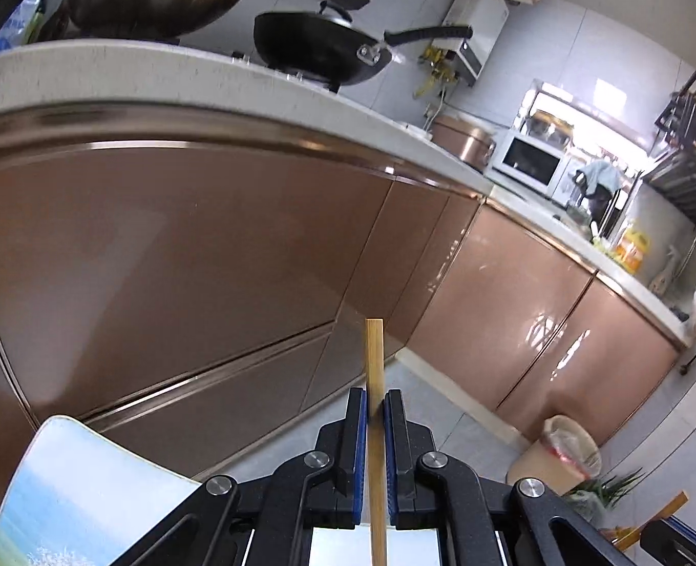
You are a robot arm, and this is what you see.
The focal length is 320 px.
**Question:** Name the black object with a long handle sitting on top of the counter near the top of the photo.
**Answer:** It is a cooking pan.

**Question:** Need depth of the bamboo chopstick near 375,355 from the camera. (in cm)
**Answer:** 12.3 centimetres

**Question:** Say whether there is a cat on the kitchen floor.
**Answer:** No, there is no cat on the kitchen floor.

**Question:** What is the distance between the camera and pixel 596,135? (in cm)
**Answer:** 111.1 centimetres

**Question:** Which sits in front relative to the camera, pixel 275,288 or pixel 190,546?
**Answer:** Pixel 190,546

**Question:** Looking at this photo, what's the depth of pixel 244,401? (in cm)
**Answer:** 52.4 centimetres

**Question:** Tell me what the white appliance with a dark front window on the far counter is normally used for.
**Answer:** It is a microwave, normally used for heating food.

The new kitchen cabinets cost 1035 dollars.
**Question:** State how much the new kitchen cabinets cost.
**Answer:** 1035 dollars

